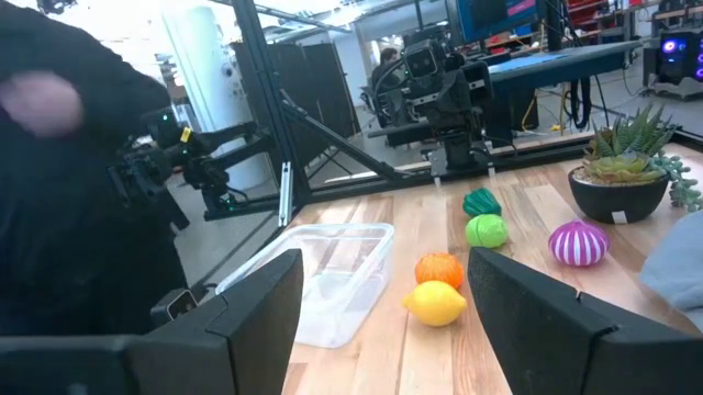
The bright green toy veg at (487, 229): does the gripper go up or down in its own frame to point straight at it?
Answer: down
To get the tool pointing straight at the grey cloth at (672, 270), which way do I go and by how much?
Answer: right 0.262 m and down 0.106 m
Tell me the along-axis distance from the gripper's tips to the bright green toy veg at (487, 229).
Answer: 0.312 m
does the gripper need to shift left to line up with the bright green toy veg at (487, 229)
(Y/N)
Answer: N
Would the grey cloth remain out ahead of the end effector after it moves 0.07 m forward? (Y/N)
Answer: Y
